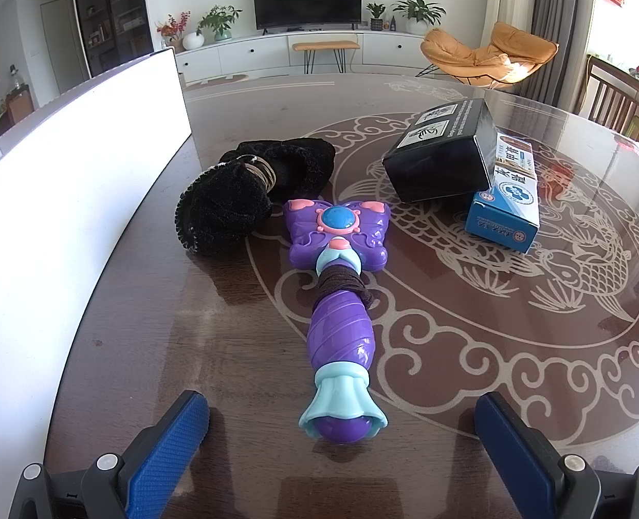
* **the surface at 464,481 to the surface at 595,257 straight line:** 7 inches
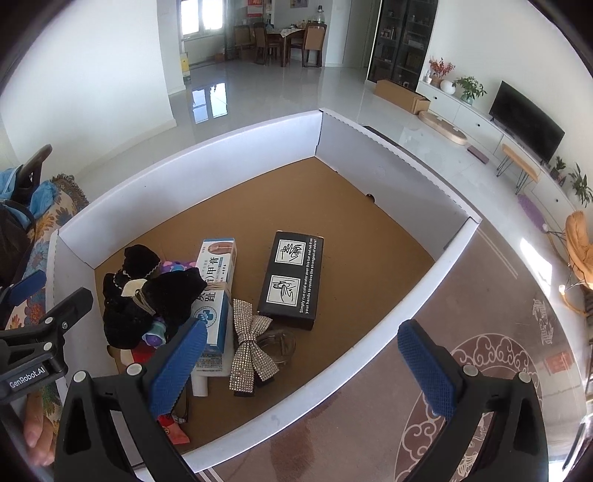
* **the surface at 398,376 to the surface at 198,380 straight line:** 8 inches
